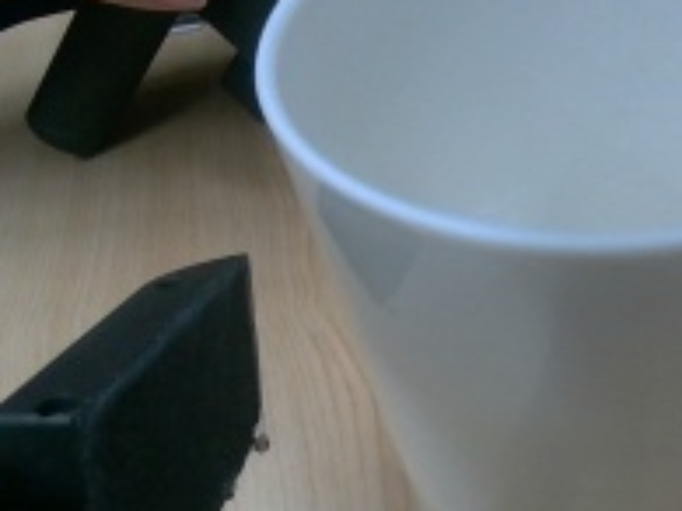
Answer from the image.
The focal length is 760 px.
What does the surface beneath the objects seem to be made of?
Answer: It seems to be made of light wood or a wood-effect material.
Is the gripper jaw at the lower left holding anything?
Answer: No, it does not appear to be holding anything.
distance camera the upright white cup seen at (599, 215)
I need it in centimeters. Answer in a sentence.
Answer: The upright white cup seen at (599, 215) lies at roughly 13.4 centimeters from the camera.
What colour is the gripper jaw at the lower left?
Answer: Black or very dark
